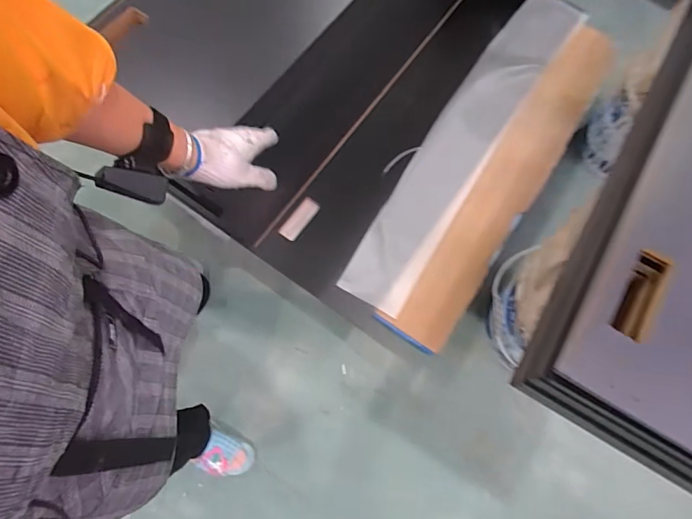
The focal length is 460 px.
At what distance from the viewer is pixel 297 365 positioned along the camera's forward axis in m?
1.294

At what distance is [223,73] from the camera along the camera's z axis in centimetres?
120.4

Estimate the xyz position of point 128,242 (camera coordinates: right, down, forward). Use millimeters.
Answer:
(-293, -23, 619)

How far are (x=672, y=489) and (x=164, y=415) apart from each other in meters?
1.259

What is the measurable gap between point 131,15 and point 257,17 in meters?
0.324

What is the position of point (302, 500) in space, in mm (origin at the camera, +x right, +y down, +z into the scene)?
(-113, 628, 1196)

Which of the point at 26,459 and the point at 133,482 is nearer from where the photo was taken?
the point at 26,459

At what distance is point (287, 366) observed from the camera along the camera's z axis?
50.92 inches

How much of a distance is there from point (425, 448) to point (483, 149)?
881 millimetres

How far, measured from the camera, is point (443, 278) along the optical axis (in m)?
1.231

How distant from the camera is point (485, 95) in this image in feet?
4.599

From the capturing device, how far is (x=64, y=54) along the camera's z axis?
0.355 meters

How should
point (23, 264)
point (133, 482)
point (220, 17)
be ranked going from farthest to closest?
point (220, 17)
point (133, 482)
point (23, 264)

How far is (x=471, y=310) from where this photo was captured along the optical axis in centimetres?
139.6

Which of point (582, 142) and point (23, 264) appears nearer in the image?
point (23, 264)

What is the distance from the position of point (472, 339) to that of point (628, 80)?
834mm

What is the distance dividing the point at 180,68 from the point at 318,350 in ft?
2.748

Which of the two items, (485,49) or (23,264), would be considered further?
(485,49)

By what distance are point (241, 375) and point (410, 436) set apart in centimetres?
49.5

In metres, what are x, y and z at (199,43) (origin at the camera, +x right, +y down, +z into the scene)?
(-0.371, -0.545, 1.162)

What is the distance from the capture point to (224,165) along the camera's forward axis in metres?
0.582

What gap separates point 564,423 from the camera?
4.199 ft

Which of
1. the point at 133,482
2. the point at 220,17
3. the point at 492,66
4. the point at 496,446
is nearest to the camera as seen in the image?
the point at 133,482
